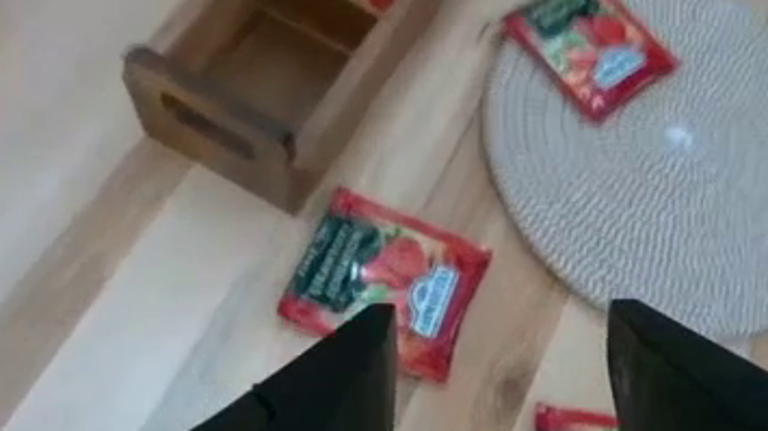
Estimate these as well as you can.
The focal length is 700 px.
the sachet left-right relation to gripper = left
approach-axis distance from the gripper tips to the sachet (meters) = 0.18
